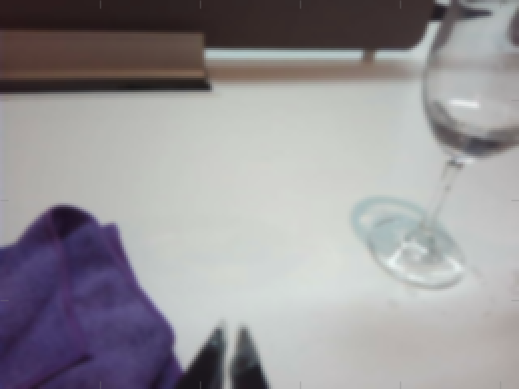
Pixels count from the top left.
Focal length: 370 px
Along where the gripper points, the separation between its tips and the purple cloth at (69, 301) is 4.0 inches.
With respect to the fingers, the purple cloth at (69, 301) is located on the left.
